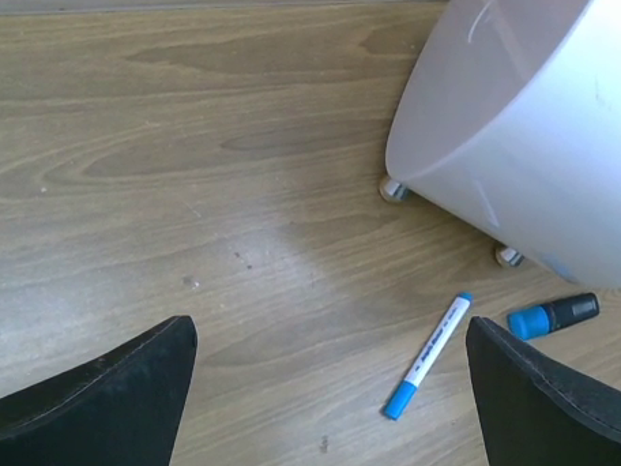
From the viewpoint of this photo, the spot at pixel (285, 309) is 15.5 inches away.
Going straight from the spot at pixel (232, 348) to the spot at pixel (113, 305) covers 3.3 inches.
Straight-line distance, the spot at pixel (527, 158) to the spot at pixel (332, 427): 9.3 inches.
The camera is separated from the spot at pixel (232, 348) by 14.8 inches.
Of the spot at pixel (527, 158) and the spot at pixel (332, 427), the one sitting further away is the spot at pixel (332, 427).
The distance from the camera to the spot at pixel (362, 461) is 15.4 inches.
